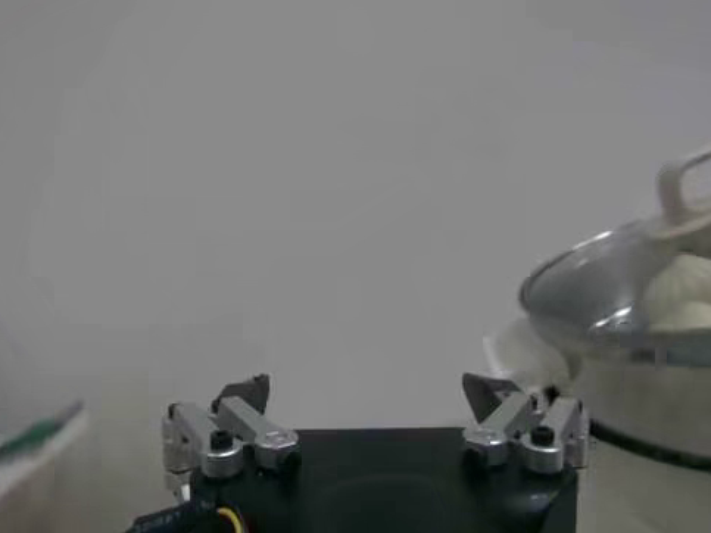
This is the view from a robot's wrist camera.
Query: What depth would a depth sensor at the camera report for the steamer @ x=705, y=407 in cm? Roughly is fine. Return JSON.
Result: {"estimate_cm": 23}
Query: Determine the distance from the side table @ x=13, y=466 to the steamer @ x=705, y=407. I need it in cm. Roughly is fine. Return JSON.
Result: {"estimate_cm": 55}
Query: Could you estimate how far the side table @ x=13, y=466 is from the camera in cm? Roughly is fine. Return JSON.
Result: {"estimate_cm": 45}
Query: is point x=614, y=306 more distant from the lens than point x=602, y=27
Return JSON.
Result: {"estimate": false}
Query: i need the depth for point x=137, y=342
I need it in cm. Roughly is fine. Return JSON.
Result: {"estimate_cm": 67}
Query: What's the distance to point x=563, y=50 from the camera position in cm? Roughly is fine. Return JSON.
Result: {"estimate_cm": 59}
Query: I want to know how far point x=468, y=103 is from the camera. I need it in cm. Roughly is fine. Return JSON.
Result: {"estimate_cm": 60}
